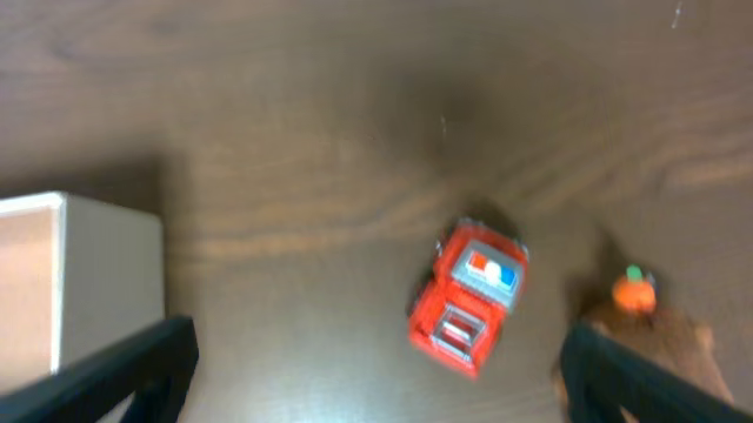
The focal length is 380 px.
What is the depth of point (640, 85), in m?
0.316
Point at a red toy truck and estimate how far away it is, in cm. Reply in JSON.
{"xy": [466, 301], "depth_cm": 23.5}
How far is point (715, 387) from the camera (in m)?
0.214
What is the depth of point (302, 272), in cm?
31.3
